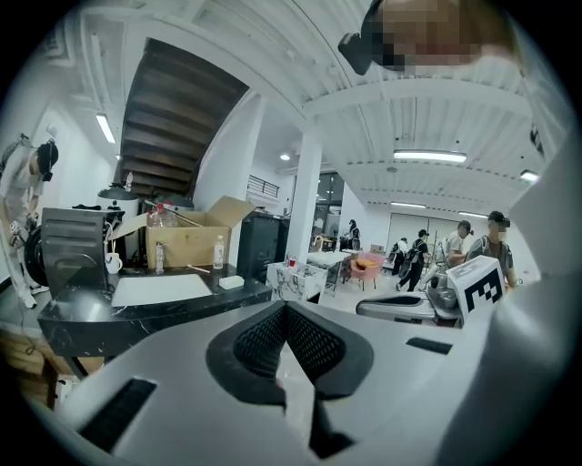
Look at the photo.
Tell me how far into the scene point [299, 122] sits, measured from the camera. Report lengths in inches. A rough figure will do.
Looks like 63 in.
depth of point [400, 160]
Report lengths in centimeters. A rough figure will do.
228 cm from the camera.
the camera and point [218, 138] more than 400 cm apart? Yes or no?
no
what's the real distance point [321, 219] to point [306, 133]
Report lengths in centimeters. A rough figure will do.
About 391 cm apart.
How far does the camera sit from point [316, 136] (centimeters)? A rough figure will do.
176 cm.
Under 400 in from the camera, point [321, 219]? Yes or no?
yes
